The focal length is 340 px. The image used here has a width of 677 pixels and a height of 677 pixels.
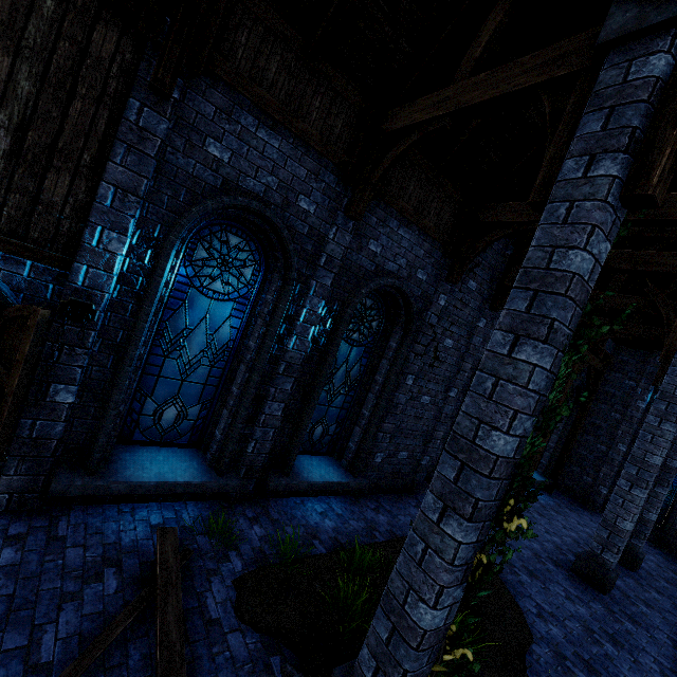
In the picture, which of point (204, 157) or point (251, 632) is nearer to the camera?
point (251, 632)

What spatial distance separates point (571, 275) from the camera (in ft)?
8.83

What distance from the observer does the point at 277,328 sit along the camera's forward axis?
5.28 meters

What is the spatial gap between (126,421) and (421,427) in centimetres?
641

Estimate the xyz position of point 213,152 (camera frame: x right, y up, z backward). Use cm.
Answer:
(-163, 242, -441)

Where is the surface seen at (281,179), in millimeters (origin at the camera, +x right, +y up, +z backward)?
(-834, 2346, -4988)

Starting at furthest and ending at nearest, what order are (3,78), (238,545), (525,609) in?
(525,609)
(238,545)
(3,78)

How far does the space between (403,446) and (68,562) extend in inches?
256

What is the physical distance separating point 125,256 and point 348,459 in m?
5.57

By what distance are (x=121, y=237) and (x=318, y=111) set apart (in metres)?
3.29

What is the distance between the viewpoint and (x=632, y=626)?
684cm

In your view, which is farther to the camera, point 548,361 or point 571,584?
point 571,584

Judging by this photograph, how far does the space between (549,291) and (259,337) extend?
13.1ft

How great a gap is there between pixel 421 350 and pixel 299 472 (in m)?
3.68

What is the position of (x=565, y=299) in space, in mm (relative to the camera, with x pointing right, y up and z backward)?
(1807, 307, -2695)

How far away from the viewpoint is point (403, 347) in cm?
709

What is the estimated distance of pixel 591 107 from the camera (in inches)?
113

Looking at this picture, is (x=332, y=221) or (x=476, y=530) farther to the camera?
(x=332, y=221)

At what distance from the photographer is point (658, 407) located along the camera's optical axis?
7812 mm

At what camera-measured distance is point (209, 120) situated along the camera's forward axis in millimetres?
4289

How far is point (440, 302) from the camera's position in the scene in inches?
299

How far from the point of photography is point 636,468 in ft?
25.7

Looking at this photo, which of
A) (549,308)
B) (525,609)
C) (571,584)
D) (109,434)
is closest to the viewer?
(549,308)
